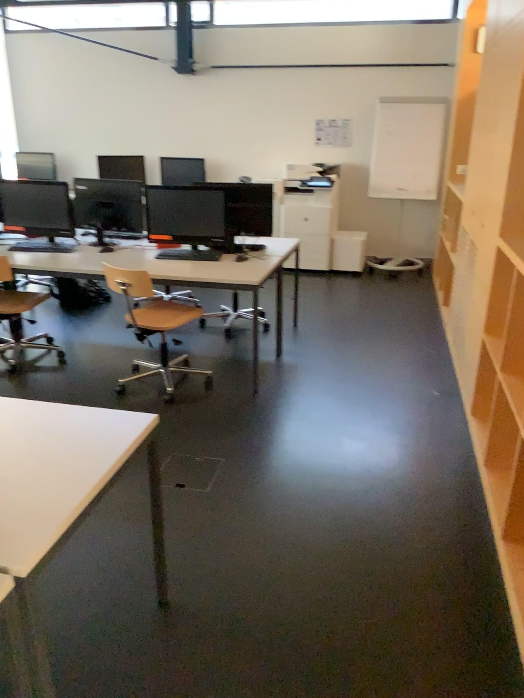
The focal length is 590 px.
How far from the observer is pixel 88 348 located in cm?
441

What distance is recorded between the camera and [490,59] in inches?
138

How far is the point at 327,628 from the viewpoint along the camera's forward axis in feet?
6.45

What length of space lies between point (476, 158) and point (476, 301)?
1007 mm

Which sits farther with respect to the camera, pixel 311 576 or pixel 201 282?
pixel 201 282

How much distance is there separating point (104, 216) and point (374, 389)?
7.98 ft

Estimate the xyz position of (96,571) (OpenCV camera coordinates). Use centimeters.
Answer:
(-62, 83, 220)

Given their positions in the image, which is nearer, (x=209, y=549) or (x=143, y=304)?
(x=209, y=549)

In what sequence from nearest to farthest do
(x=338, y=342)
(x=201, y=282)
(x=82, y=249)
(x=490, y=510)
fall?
1. (x=490, y=510)
2. (x=201, y=282)
3. (x=82, y=249)
4. (x=338, y=342)

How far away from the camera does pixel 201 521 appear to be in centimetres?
250

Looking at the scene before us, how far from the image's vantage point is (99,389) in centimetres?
368

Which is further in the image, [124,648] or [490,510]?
[490,510]

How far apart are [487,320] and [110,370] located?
94.9 inches

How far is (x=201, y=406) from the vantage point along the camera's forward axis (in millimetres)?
3504

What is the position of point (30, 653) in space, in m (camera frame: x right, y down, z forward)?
(-0.50, 0.66, 1.28)

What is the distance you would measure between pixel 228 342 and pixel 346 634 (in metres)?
2.78

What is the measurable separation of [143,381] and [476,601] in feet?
7.37

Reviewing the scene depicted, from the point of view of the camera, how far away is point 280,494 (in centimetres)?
269

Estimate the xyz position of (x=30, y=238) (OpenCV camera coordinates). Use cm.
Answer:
(-165, -79, 417)

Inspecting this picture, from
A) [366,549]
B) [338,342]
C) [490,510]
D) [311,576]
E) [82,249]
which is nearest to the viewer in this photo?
[311,576]

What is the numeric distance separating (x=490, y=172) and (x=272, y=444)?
2.01 metres

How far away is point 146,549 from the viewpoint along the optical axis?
2.32m

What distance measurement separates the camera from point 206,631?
1951mm
